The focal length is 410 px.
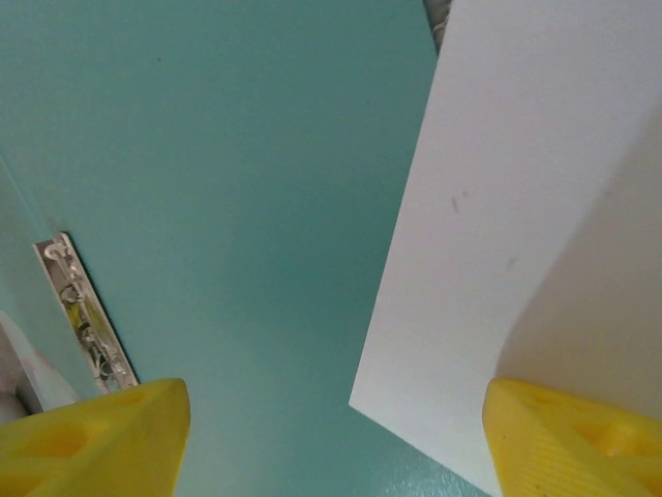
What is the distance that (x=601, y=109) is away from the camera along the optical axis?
6.5 cm

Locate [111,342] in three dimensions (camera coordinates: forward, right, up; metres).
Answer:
(0.226, -0.126, -0.055)

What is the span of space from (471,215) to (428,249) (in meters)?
0.01

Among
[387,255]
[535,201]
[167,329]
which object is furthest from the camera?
[167,329]

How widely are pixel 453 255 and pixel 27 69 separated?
19.5 cm

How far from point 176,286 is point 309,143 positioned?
0.316 ft

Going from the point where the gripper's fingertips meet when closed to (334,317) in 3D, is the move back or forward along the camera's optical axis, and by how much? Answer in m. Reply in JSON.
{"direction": "forward", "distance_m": 0.024}

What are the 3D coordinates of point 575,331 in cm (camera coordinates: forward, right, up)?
(8.0, 4.8, -1.7)

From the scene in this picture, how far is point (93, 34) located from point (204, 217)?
0.239 ft

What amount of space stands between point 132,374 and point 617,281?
23.9 centimetres

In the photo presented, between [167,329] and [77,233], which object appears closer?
[167,329]

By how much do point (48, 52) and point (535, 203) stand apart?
7.25 inches

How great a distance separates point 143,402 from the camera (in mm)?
76

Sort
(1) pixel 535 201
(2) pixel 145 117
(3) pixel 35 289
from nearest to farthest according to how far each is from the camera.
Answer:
(1) pixel 535 201
(2) pixel 145 117
(3) pixel 35 289

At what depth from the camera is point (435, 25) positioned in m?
0.07

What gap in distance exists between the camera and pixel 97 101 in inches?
5.89

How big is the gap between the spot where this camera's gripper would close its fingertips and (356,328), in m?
0.03

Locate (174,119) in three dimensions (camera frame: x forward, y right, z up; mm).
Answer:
(128, -51, 40)

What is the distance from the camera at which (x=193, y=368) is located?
183mm

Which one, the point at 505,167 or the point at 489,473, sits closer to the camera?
the point at 505,167

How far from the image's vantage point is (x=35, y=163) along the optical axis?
0.20 m

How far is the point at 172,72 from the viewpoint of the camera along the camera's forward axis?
0.12 meters

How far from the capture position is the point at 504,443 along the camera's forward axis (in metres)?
0.08

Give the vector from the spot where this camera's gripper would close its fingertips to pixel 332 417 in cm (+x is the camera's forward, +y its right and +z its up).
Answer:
(4.3, -0.1, -2.3)

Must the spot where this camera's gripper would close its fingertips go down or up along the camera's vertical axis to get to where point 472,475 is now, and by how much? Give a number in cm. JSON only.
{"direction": "down", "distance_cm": 2.8}

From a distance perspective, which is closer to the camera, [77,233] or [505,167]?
[505,167]

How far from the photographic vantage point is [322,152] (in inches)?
3.91
